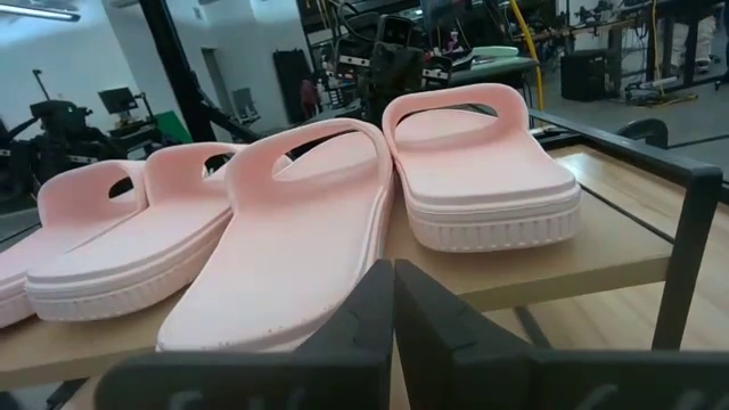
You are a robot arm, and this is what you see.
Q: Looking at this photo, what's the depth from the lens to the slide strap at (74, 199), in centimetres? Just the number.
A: 30
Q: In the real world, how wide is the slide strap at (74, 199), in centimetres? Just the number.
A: 4
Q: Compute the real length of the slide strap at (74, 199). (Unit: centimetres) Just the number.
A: 9
